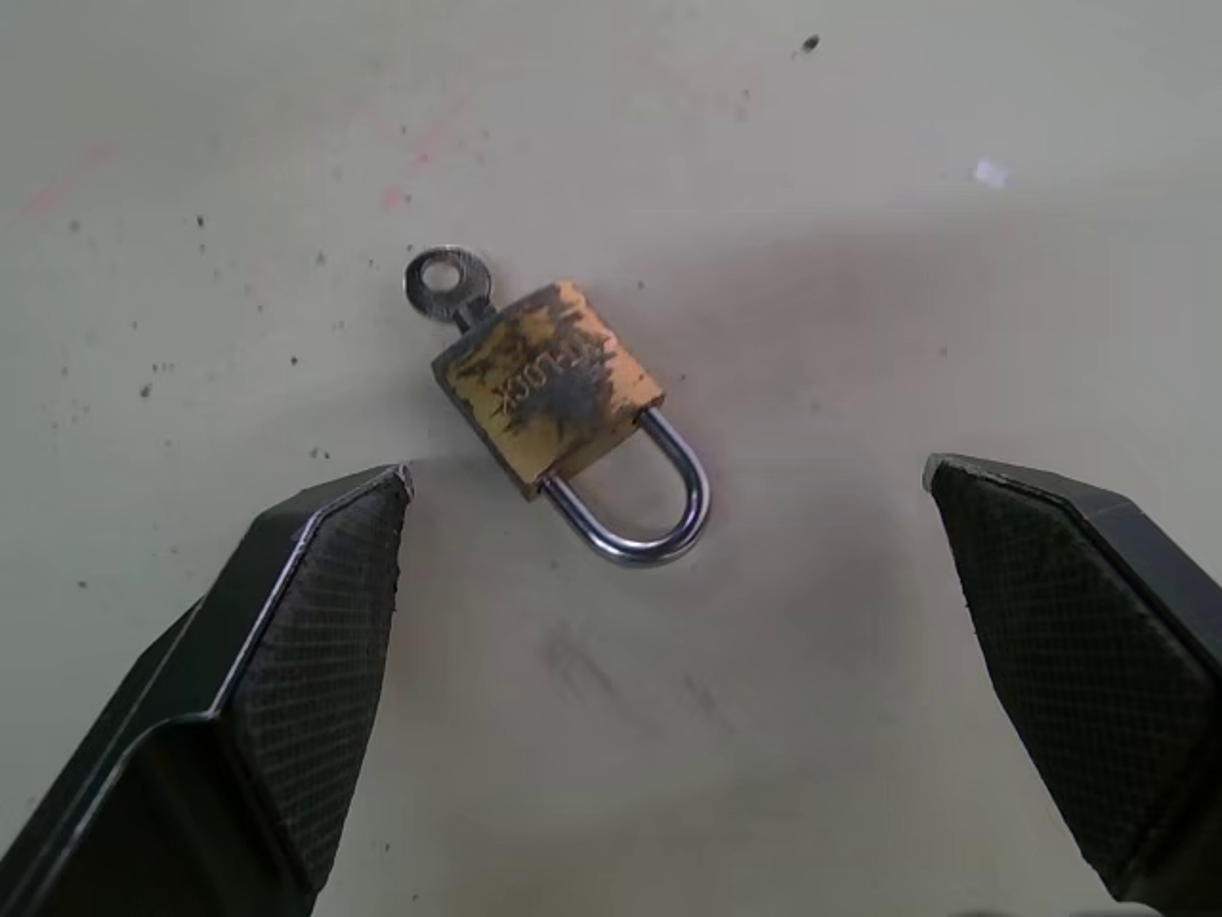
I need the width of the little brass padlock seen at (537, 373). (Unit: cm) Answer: 2.2 cm
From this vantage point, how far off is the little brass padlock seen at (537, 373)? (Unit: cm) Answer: 10.0 cm
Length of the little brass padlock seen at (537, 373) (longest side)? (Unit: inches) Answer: 2.3 in
